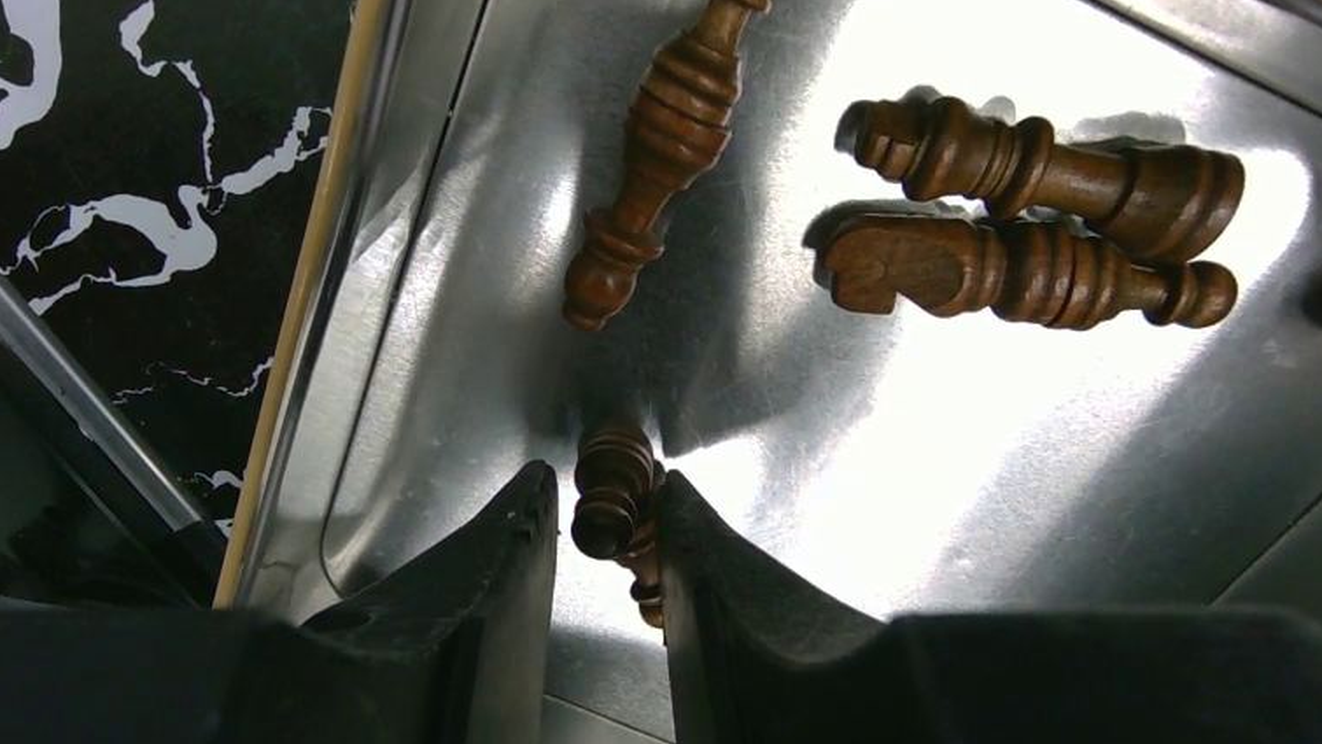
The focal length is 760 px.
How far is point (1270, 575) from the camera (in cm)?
15.4
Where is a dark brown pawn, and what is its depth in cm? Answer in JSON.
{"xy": [1154, 193], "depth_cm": 11.2}
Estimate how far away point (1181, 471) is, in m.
0.148
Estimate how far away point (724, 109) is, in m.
0.118
